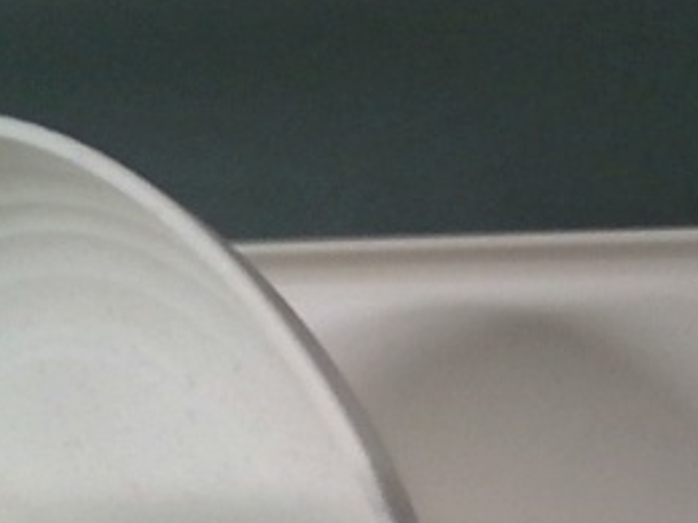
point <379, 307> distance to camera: 29.1 cm
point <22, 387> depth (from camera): 21.2 cm
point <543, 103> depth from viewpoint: 28.3 cm
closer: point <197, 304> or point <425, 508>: point <197, 304>
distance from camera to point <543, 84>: 28.4 cm
